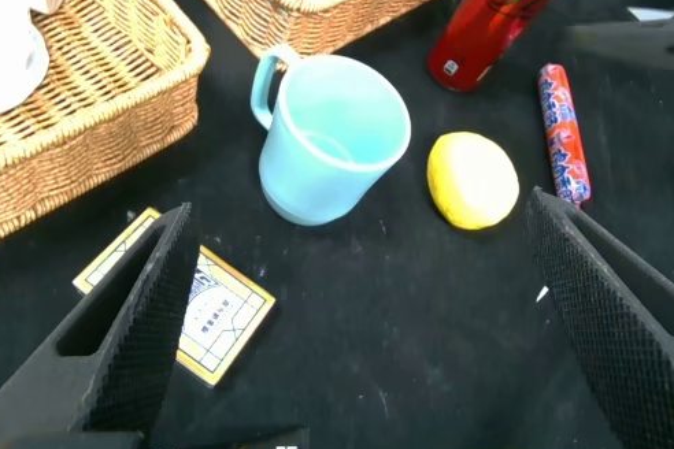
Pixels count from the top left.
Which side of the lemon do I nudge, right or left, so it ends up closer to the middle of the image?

Right

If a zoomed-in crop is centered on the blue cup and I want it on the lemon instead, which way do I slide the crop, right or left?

Right

